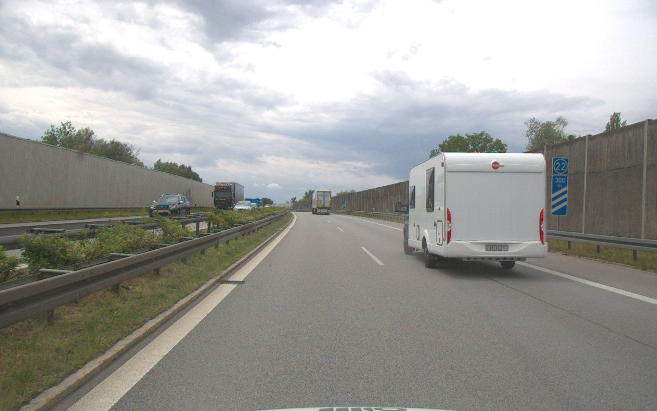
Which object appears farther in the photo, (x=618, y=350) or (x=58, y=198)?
(x=58, y=198)

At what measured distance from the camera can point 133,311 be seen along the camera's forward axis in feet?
22.6

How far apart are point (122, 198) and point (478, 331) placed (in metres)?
48.7

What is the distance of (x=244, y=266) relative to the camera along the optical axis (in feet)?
44.1

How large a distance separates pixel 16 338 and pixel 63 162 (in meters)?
36.4

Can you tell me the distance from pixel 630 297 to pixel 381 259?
7.21 meters

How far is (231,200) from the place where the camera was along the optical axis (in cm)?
7250

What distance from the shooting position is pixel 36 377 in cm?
433

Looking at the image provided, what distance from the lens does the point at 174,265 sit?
1104 centimetres

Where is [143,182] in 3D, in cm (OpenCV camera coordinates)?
(-1965, -194, 5699)

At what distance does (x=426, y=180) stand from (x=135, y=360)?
32.7 ft

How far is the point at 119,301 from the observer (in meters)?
7.26

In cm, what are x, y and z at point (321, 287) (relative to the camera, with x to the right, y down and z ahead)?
(-24, 150, 1021)

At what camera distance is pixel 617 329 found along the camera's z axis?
6.92m

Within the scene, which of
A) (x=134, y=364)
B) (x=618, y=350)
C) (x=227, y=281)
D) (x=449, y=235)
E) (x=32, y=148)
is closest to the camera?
(x=134, y=364)

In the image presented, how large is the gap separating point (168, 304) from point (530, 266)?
28.2ft

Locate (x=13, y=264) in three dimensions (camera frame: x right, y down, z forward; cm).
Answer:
(-322, 59, 555)

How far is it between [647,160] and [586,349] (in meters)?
14.5

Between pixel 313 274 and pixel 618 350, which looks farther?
pixel 313 274

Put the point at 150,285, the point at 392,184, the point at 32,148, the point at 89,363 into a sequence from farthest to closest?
1. the point at 392,184
2. the point at 32,148
3. the point at 150,285
4. the point at 89,363

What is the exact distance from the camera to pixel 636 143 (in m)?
18.7

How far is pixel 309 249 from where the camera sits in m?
18.7
